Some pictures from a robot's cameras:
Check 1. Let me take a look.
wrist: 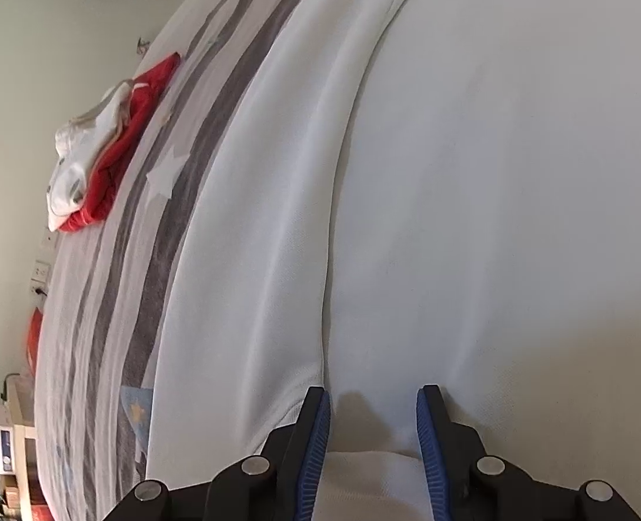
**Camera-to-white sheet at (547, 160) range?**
4.5 inches.

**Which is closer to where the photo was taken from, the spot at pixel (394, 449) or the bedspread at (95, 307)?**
The spot at pixel (394, 449).

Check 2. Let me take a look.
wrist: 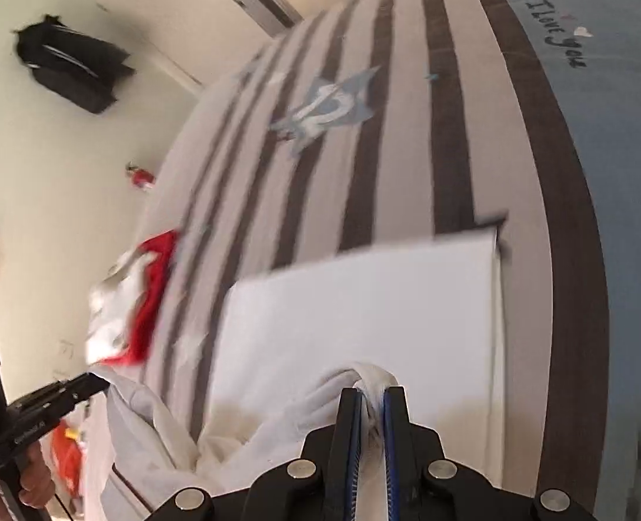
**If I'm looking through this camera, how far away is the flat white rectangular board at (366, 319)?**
12.0 inches.

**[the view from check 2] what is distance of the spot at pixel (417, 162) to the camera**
14.0 inches.

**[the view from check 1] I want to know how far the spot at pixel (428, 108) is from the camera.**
6.1 inches.

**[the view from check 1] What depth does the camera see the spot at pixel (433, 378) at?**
4.6 inches.

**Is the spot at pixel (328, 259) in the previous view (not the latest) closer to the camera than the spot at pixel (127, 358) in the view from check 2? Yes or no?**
Yes.

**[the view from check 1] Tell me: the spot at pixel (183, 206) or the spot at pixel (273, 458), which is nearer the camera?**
The spot at pixel (273, 458).

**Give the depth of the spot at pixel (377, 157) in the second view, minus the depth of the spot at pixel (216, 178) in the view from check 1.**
7.9 inches.

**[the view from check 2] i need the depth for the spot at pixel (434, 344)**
9.9 inches.

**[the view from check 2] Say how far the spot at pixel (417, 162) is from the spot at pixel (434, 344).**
7.6 inches.

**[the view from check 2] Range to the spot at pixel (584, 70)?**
10.2 inches.

